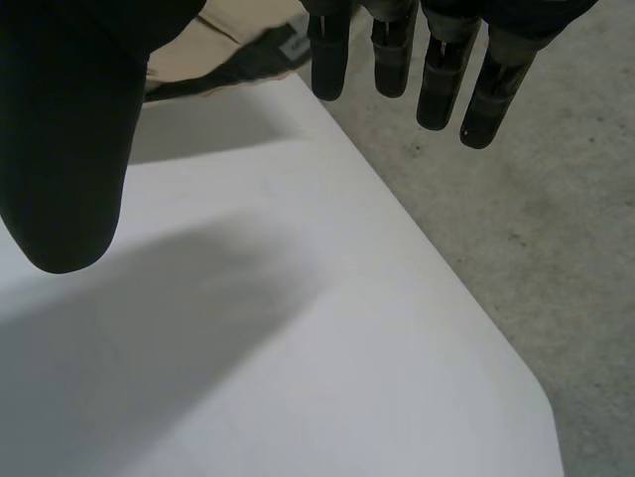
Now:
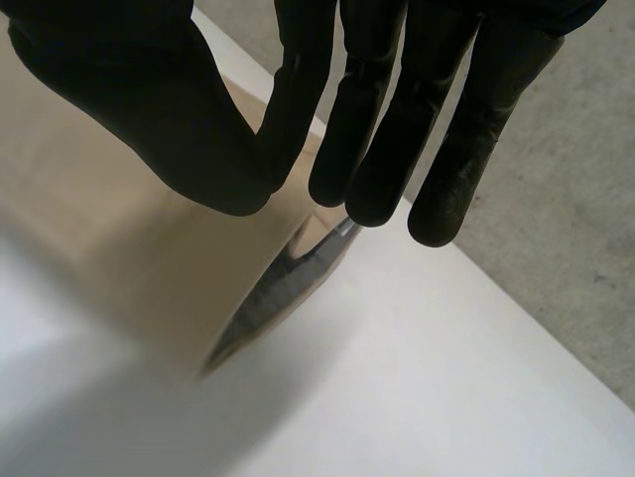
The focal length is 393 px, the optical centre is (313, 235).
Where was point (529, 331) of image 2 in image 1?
[442, 277]
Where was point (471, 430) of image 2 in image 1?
[353, 337]
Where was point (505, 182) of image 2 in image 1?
[445, 135]
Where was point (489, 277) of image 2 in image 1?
[418, 226]
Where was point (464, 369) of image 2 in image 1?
[363, 290]
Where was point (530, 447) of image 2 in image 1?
[408, 362]
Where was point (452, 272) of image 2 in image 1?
[380, 212]
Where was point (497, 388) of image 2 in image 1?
[392, 311]
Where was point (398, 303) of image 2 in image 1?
[311, 222]
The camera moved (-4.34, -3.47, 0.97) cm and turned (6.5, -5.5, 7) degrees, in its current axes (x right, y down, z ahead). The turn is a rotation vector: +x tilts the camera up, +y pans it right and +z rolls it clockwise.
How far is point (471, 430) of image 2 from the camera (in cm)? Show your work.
In image 1: (353, 337)
Lens distortion: small
With the camera's turn undone = (353, 337) rotated by (-6.5, 5.5, -7) degrees = (409, 380)
Shift in x = 409 - 471 = -62 px
Pixels from centre = 409 - 313 = 96 px
Depth = (focal length * move right - pixels from centre * move ahead) / shift = (393 * (-4.34) - 96 * 0.97) / (-62) = (-1705.62 - 93.12) / (-62) = -1798.74 / (-62) = 29.0 cm
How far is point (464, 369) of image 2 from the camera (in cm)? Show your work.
In image 1: (363, 290)
Lens distortion: small
With the camera's turn undone = (363, 290) rotated by (-6.5, 5.5, -7) degrees = (413, 329)
Shift in x = 413 - 464 = -51 px
Pixels from centre = 413 - 313 = 100 px
Depth = (focal length * move right - pixels from centre * move ahead) / shift = (393 * (-4.34) - 100 * 0.97) / (-51) = (-1705.62 - 97) / (-51) = -1802.62 / (-51) = 35.3 cm
